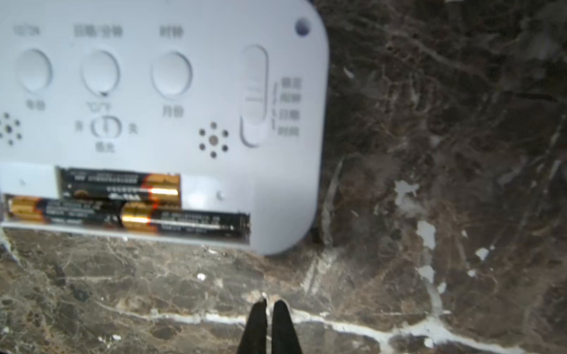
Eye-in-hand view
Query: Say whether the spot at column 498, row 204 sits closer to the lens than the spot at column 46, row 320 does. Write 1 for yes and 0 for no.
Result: 1
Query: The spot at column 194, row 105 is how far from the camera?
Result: Approx. 6.9 centimetres.
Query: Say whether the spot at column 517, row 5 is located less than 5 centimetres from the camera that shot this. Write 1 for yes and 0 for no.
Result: 0
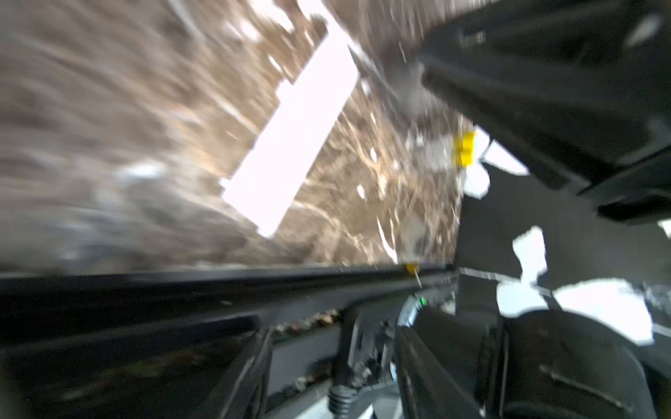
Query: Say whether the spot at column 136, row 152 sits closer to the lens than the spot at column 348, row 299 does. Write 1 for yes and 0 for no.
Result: 1
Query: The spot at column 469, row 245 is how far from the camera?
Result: Approx. 46.9 centimetres.
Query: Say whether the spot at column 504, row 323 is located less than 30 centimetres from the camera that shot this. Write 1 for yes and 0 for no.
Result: 1
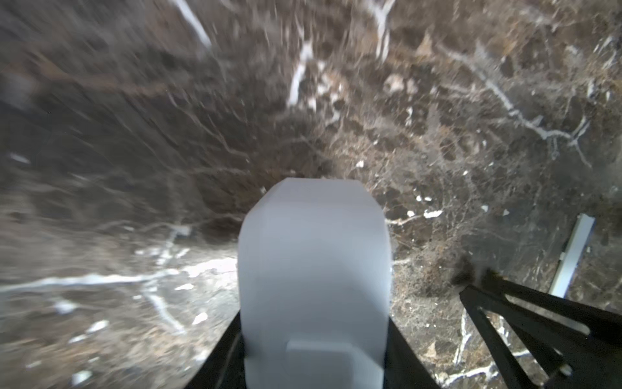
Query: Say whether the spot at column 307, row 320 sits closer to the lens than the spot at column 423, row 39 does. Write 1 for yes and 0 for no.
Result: 1
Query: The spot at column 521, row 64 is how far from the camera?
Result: Approx. 18.6 centimetres.
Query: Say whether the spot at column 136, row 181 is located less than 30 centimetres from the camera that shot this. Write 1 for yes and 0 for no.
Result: 1
